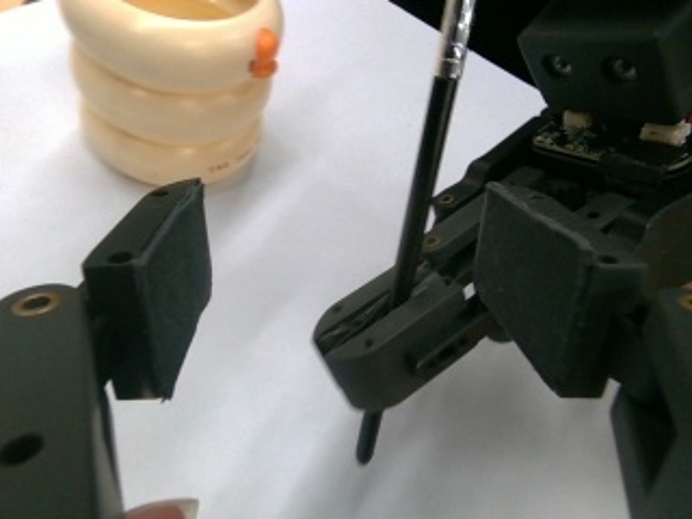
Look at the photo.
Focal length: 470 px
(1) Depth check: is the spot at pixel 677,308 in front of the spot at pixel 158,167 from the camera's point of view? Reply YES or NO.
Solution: YES
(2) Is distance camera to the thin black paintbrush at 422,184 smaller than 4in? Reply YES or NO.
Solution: NO
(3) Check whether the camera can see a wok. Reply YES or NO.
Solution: NO
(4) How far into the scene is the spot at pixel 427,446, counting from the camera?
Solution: around 8.9in
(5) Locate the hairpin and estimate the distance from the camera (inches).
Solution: This photo doesn't show any hairpin.
